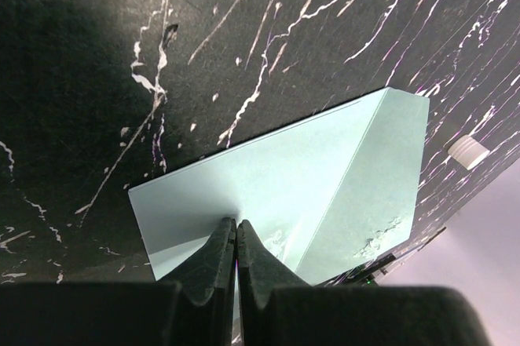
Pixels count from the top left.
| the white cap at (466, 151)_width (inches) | 0.9 |
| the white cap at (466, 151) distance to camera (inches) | 10.2 |
